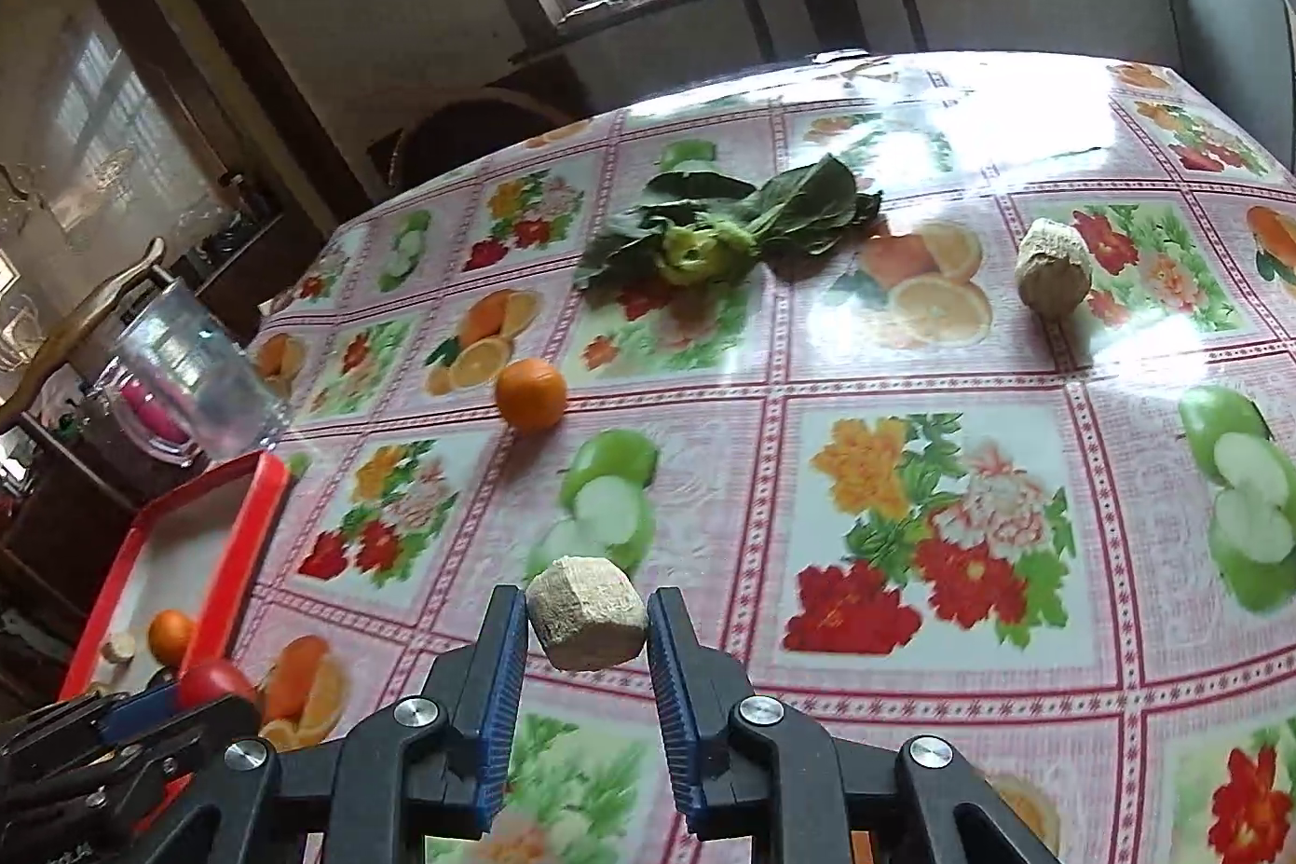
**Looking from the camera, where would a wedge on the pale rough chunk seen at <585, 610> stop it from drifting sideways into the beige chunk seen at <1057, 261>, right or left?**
Right.

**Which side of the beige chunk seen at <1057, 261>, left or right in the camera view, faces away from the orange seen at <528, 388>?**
Right.

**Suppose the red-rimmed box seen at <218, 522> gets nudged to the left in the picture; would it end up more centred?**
No.

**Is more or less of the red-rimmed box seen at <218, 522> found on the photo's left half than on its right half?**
More.

